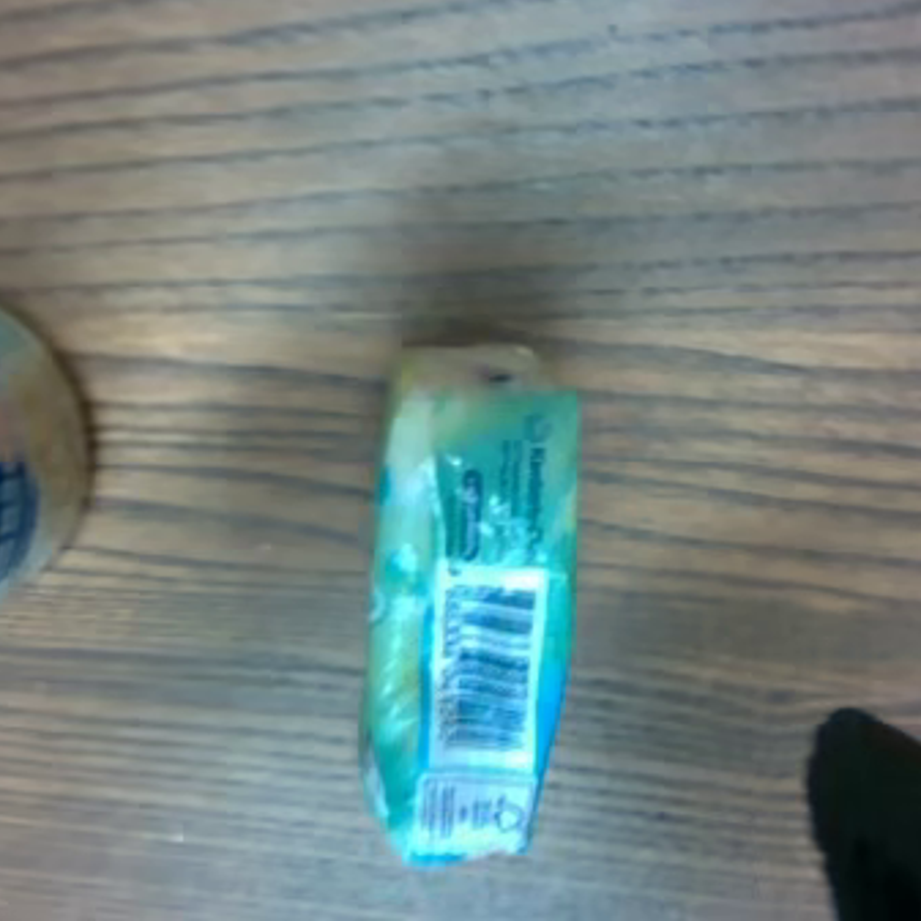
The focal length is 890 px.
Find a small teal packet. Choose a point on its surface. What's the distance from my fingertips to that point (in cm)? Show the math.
Where the fingertips would meet: pixel (392, 750), depth: about 9.5 cm
Small teal packet: pixel (476, 479), depth: about 12.1 cm
Forward = object depth - fingertip depth = 12.1 - 9.5 = 2.6 cm
Right of the fingertips: about 1.1 cm
Down from the fingertips: about -2.7 cm
Distance = sqrt(forward^2 + right^2 + down^2) = sqrt(2.6^2 + 1.1^2 + (-2.7)^2) = 3.9 cm
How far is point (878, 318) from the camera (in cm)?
16.3
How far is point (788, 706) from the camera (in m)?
0.178
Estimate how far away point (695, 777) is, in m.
0.183
